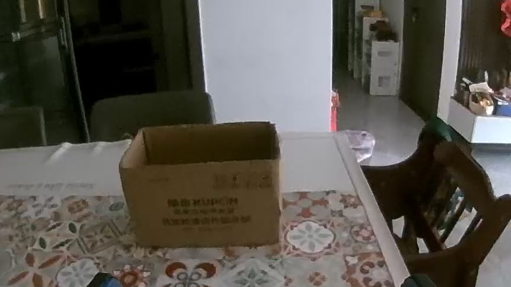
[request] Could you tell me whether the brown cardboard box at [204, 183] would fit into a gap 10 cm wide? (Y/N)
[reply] N
